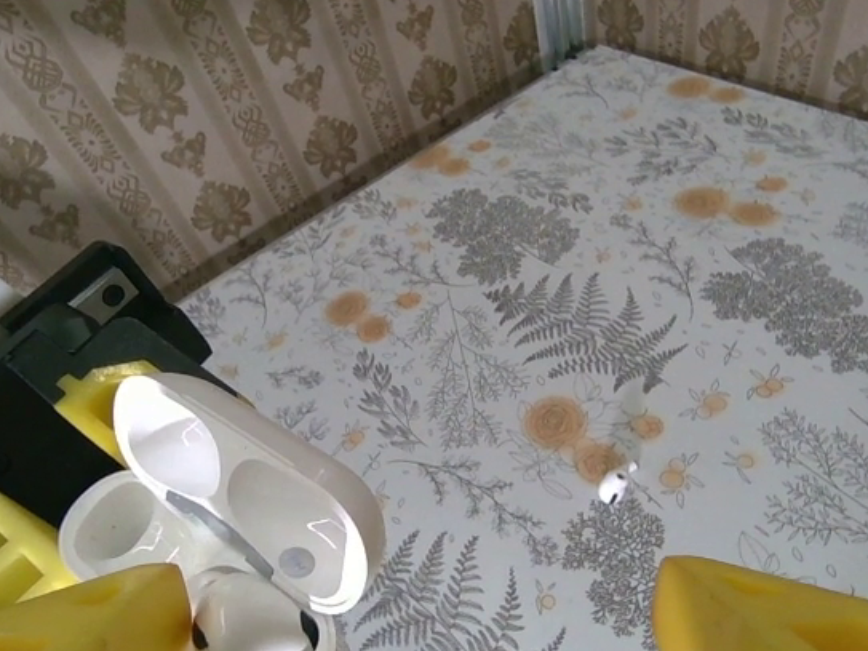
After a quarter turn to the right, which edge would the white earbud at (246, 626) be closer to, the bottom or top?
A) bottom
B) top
B)
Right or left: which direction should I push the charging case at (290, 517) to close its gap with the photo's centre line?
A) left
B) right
B)
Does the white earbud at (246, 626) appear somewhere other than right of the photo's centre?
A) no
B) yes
B)
